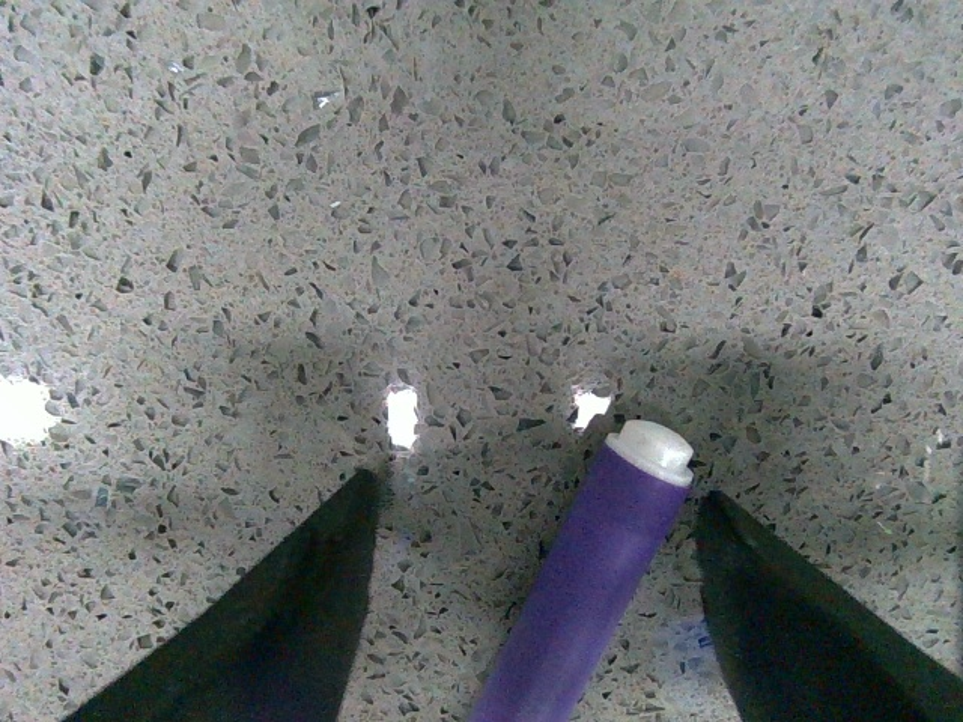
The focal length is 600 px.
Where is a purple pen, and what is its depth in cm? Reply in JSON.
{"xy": [634, 492], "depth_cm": 9.3}
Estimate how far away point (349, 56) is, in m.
0.093
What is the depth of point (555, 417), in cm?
10.2
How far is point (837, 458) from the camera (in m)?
0.105
